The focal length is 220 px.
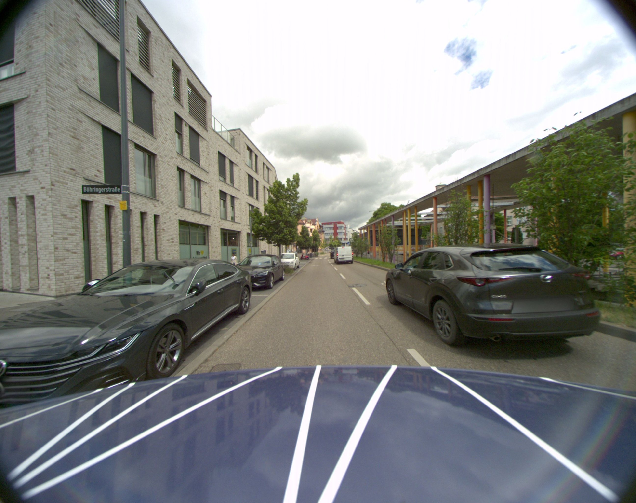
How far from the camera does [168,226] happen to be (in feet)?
43.0

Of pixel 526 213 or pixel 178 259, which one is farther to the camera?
pixel 178 259

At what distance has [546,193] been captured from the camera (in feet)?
14.9

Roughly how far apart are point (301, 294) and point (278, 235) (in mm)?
8059

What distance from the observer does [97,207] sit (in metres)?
9.03

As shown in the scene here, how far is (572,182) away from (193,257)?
17.9m

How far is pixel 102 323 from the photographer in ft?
8.49

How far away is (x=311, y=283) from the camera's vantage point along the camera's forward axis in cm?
1160

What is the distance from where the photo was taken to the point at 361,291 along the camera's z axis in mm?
8102

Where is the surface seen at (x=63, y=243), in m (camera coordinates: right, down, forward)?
(-9.00, -0.36, 7.87)

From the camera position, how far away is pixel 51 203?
7.55 m

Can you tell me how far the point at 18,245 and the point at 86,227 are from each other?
1.82 meters

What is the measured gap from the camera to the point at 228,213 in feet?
68.1

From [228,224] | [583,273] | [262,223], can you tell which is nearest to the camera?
[583,273]

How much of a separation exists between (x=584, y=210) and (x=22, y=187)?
1596 cm

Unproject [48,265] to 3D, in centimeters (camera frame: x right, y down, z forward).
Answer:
(-920, 39, 758)

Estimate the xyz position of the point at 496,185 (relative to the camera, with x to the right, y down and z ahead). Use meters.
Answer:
(11.70, -4.51, 14.76)

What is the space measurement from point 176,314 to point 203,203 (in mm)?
16158

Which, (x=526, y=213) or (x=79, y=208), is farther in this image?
(x=79, y=208)

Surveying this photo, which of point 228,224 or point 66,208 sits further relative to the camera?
point 228,224

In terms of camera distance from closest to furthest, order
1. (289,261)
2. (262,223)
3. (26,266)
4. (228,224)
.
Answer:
(26,266)
(262,223)
(289,261)
(228,224)

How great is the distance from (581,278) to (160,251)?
15.3 meters

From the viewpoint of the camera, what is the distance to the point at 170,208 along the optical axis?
13.3 meters
